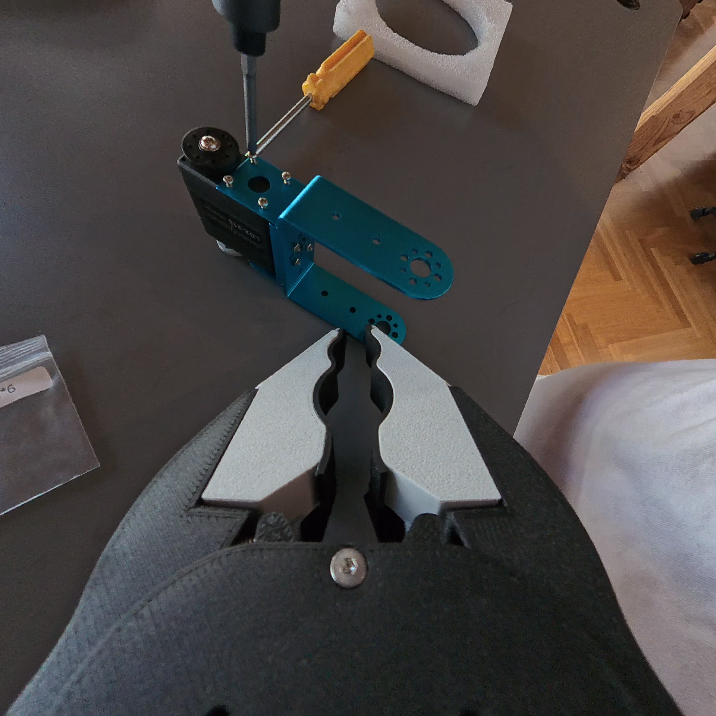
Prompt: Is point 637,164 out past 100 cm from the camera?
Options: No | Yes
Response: Yes

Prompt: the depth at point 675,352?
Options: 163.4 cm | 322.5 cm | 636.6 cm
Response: 163.4 cm

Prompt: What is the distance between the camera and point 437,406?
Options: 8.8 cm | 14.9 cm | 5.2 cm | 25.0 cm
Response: 8.8 cm

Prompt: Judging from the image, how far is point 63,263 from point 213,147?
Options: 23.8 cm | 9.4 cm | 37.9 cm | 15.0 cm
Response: 9.4 cm

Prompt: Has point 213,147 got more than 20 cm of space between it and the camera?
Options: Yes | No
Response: No

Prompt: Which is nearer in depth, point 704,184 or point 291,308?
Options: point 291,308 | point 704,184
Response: point 291,308

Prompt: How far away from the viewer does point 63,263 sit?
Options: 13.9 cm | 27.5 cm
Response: 13.9 cm

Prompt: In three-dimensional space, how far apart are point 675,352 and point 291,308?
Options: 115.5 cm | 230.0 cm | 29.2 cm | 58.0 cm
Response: 230.0 cm

